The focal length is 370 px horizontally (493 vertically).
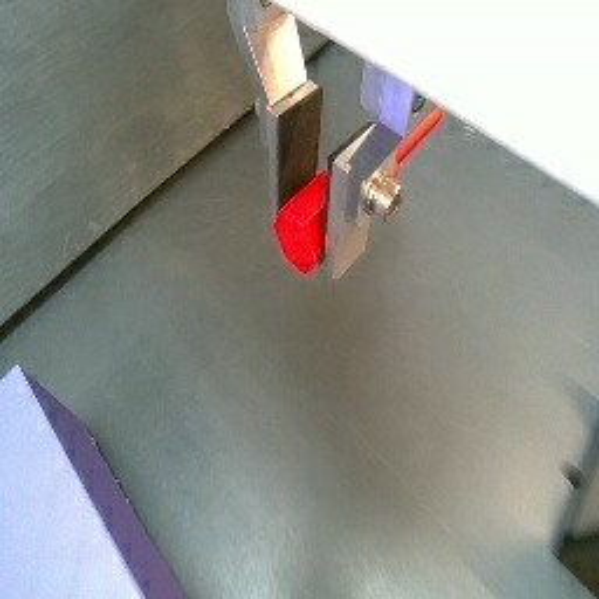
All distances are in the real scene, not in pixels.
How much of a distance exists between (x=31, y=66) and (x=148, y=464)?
18.7 cm

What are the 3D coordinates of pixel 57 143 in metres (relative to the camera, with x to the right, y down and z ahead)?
(-0.144, -0.073, 0.223)

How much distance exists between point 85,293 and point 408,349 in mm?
198

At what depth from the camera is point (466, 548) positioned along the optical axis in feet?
0.534

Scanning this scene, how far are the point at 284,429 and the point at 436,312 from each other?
0.102 meters

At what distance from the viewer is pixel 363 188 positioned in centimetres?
12.1

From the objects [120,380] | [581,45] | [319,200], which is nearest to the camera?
[581,45]

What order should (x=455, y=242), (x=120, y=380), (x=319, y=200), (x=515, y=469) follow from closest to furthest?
(x=319, y=200) → (x=515, y=469) → (x=120, y=380) → (x=455, y=242)

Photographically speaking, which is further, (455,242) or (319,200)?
(455,242)

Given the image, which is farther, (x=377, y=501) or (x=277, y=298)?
(x=277, y=298)

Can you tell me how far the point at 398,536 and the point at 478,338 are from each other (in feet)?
0.311

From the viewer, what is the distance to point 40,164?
219 millimetres

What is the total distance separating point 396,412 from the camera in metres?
0.190

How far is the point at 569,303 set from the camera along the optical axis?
0.697 ft

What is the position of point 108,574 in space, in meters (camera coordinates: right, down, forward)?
(-0.059, 0.066, 0.116)

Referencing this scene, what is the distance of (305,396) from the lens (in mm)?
195

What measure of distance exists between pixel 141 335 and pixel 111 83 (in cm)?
12.6

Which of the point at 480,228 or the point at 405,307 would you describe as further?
the point at 480,228

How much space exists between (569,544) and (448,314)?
0.316 feet

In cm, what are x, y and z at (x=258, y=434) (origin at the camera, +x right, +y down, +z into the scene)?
(-1.7, 5.1, 18.8)

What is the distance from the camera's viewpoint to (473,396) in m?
0.192

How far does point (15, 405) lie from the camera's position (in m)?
0.141

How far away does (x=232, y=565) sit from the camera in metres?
0.164
